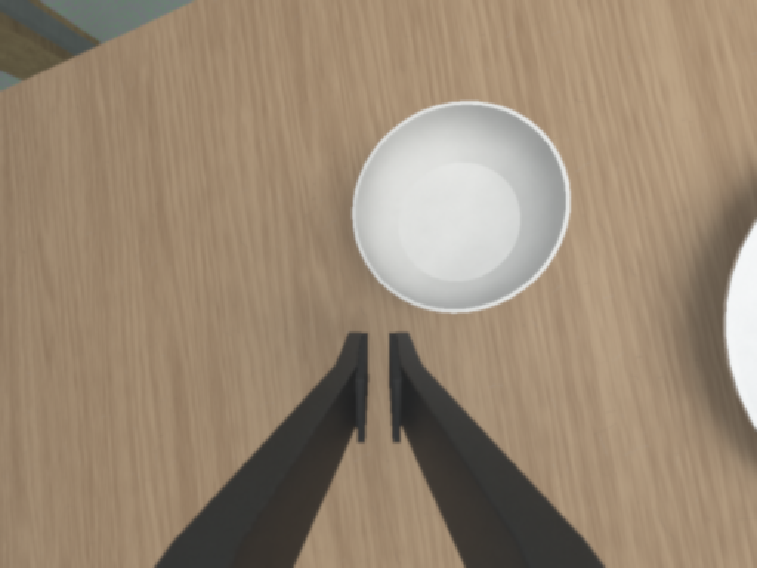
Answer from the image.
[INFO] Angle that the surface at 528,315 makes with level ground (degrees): 0
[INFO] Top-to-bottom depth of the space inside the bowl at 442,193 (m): 0.040
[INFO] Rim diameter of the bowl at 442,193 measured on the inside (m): 0.112
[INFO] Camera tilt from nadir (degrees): 16
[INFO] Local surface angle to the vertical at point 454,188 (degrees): 90
